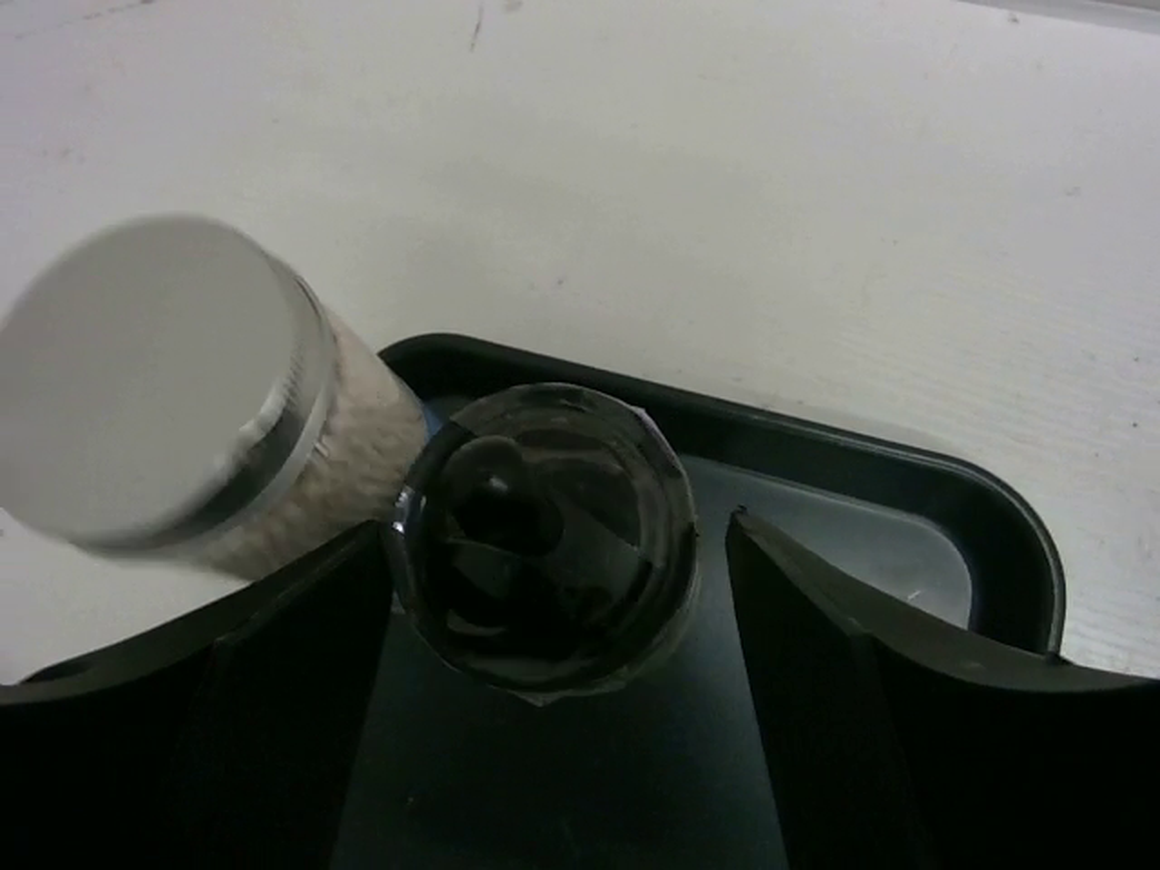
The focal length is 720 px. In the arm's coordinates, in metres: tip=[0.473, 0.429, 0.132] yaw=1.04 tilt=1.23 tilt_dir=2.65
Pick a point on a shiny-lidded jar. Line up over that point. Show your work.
Shiny-lidded jar: pixel (194, 415)
Going straight down, the gripper lands at: (559, 533)
Offset right in the picture ~ -0.049 m
Offset up in the picture ~ 0.010 m
Picture right, in the arm's axes = (cos(yaw), sin(yaw)) = (cos(1.04), sin(1.04)) = (0.506, 0.862)
Picture up, in the arm's axes = (-sin(yaw), cos(yaw)) = (-0.862, 0.506)
Move = offset right * picture right + offset up * picture up = -0.049 * (0.506, 0.862) + 0.010 * (-0.862, 0.506) = (-0.033, -0.037) m
Target = tip + move = (0.473, 0.429) + (-0.033, -0.037) = (0.440, 0.392) m
Length of the move = sqrt((-0.033)**2 + (-0.037)**2) = 0.050 m
Lined up before moving (within 0.02 m)? 0.050 >= 0.02, so no
